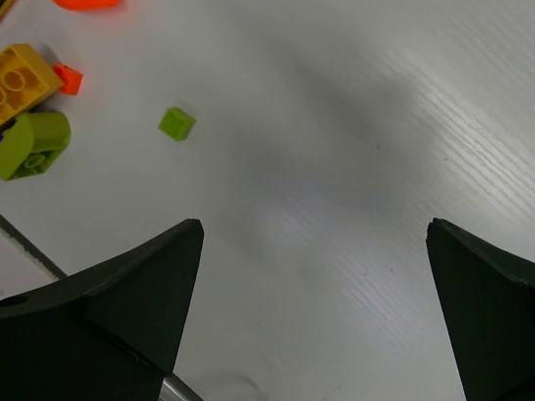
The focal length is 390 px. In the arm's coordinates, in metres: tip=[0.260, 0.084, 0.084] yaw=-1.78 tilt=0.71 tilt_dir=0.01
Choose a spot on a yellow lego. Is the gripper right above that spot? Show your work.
Yellow lego: at (28, 80)
Going straight down, the gripper lands at: (344, 181)
Offset right in the picture: about -0.195 m
Offset up in the picture: about 0.066 m
Picture right, in the arm's axes = (cos(yaw), sin(yaw)) = (cos(-1.78), sin(-1.78)) = (-0.208, -0.978)
Picture up, in the arm's axes = (-sin(yaw), cos(yaw)) = (0.978, -0.208)
Move = offset right * picture right + offset up * picture up = -0.195 * (-0.208, -0.978) + 0.066 * (0.978, -0.208) = (0.105, 0.177) m
New position = tip + move = (0.260, 0.084) + (0.105, 0.177) = (0.365, 0.261) m
Distance to move = sqrt(0.105^2 + 0.177^2) = 0.206 m
Lined up (within 0.02 m)? 0.206 >= 0.02, so no
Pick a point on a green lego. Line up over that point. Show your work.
Green lego: at (38, 138)
Going straight down, the gripper lands at: (344, 181)
Offset right in the picture: about -0.195 m
Offset up in the picture: about 0.029 m
Picture right, in the arm's axes = (cos(yaw), sin(yaw)) = (cos(-1.78), sin(-1.78)) = (-0.208, -0.978)
Picture up, in the arm's axes = (-sin(yaw), cos(yaw)) = (0.978, -0.208)
Move = offset right * picture right + offset up * picture up = -0.195 * (-0.208, -0.978) + 0.029 * (0.978, -0.208) = (0.069, 0.185) m
New position = tip + move = (0.260, 0.084) + (0.069, 0.185) = (0.329, 0.269) m
Distance to move = sqrt(0.069^2 + 0.185^2) = 0.197 m
Lined up before moving (within 0.02 m)? 0.197 >= 0.02, so no
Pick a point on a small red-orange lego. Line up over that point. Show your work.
Small red-orange lego: at (71, 77)
Going straight down, the gripper lands at: (344, 181)
Offset right in the picture: about -0.184 m
Offset up in the picture: about 0.069 m
Picture right, in the arm's axes = (cos(yaw), sin(yaw)) = (cos(-1.78), sin(-1.78)) = (-0.208, -0.978)
Picture up, in the arm's axes = (-sin(yaw), cos(yaw)) = (0.978, -0.208)
Move = offset right * picture right + offset up * picture up = -0.184 * (-0.208, -0.978) + 0.069 * (0.978, -0.208) = (0.106, 0.166) m
New position = tip + move = (0.260, 0.084) + (0.106, 0.166) = (0.366, 0.250) m
Distance to move = sqrt(0.106^2 + 0.166^2) = 0.197 m
Lined up before moving (within 0.02 m)? 0.197 >= 0.02, so no
